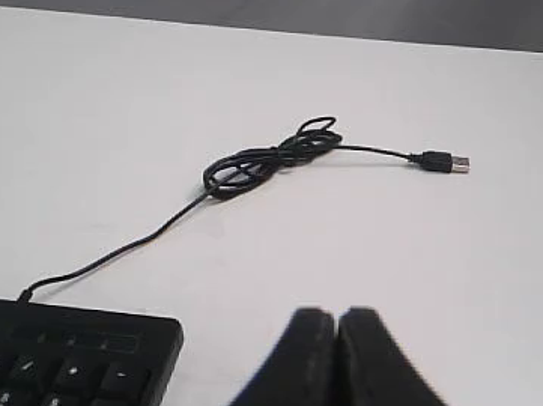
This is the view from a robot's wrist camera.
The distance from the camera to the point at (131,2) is 47 inches.
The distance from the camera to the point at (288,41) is 27 inches.
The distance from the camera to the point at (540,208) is 19 inches.
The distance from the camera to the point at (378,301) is 16 inches.
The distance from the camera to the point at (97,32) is 27 inches.
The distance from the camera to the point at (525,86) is 25 inches.
